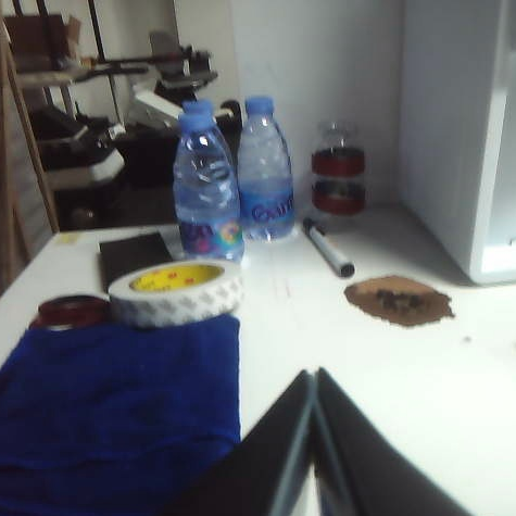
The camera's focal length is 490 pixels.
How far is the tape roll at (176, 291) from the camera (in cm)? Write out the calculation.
Physical size ≈ 10.8 cm
Edges: (112, 306), (243, 280)
Apparent size = √((243 - 112)² + (306 - 280)²) = 134 px
Depth = focal length · physical size / apparent size = 490 · 10.8 / 134 = 39.5 cm
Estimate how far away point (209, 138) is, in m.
0.472
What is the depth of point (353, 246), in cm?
55.6
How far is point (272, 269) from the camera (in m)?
0.511
